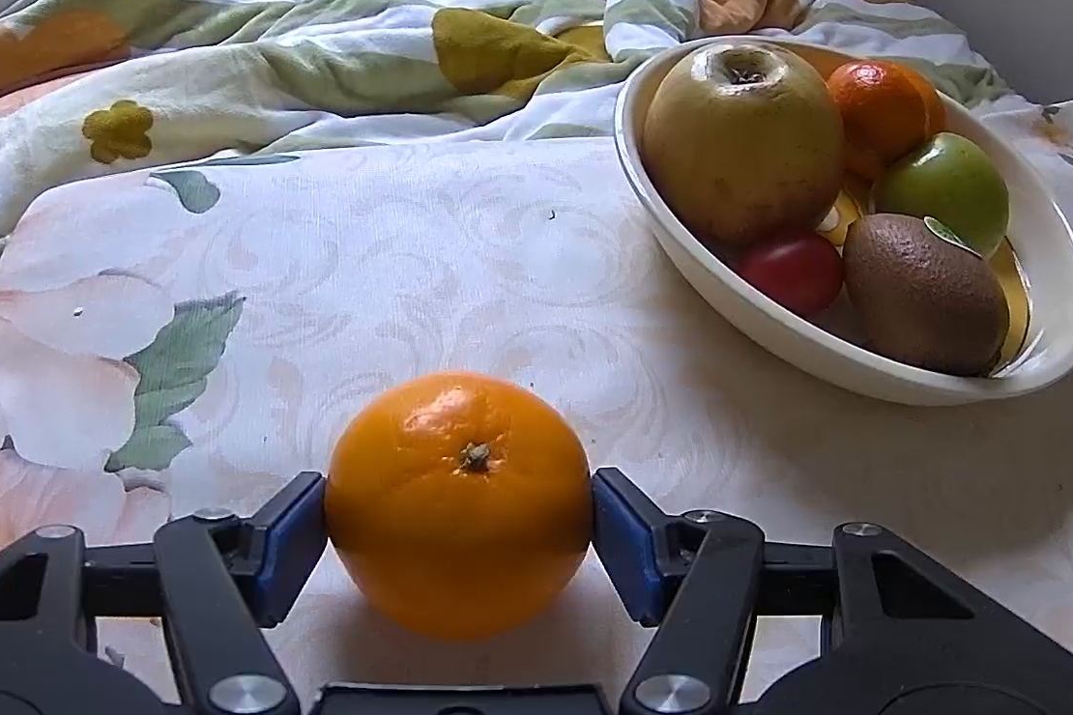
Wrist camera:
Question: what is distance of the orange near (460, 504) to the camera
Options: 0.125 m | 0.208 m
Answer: 0.125 m

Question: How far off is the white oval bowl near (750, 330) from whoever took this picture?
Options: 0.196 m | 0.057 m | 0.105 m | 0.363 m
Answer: 0.196 m

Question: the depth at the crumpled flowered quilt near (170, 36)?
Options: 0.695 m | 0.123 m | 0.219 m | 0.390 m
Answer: 0.695 m

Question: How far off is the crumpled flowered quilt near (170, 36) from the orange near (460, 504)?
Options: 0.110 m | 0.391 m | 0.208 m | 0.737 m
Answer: 0.737 m

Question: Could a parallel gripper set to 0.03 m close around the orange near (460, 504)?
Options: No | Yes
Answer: No

